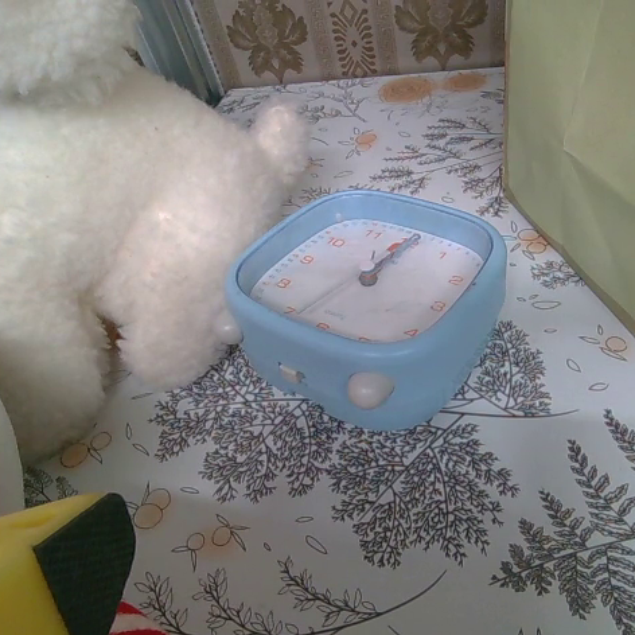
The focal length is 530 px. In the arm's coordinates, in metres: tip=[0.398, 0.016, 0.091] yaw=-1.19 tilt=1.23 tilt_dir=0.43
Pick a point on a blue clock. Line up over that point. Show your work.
Blue clock: at (365, 303)
Going straight down, the gripper lands at: (423, 629)
Offset right in the picture: about -0.011 m
Offset up in the picture: about 0.095 m
Picture right, in the arm's axes = (cos(yaw), sin(yaw)) = (cos(-1.19), sin(-1.19)) = (0.372, -0.928)
Picture up, in the arm's axes = (-sin(yaw), cos(yaw)) = (0.928, 0.372)
Move = offset right * picture right + offset up * picture up = -0.011 * (0.372, -0.928) + 0.095 * (0.928, 0.372) = (0.084, 0.046) m
Target = tip + move = (0.398, 0.016) + (0.084, 0.046) = (0.482, 0.062) m
Distance to move = sqrt(0.084^2 + 0.046^2) = 0.096 m
Lined up before moving (within 0.02 m)? 0.096 >= 0.02, so no
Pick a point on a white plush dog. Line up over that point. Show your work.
White plush dog: at (110, 207)
Going straight down, the gripper lands at: (423, 629)
Offset right in the picture: about -0.093 m
Offset up in the picture: about 0.114 m
Picture right, in the arm's axes = (cos(yaw), sin(yaw)) = (cos(-1.19), sin(-1.19)) = (0.372, -0.928)
Picture up, in the arm's axes = (-sin(yaw), cos(yaw)) = (0.928, 0.372)
Move = offset right * picture right + offset up * picture up = -0.093 * (0.372, -0.928) + 0.114 * (0.928, 0.372) = (0.071, 0.129) m
Target = tip + move = (0.398, 0.016) + (0.071, 0.129) = (0.469, 0.145) m
Distance to move = sqrt(0.071^2 + 0.129^2) = 0.147 m
Lined up before moving (within 0.02 m)? 0.147 >= 0.02, so no
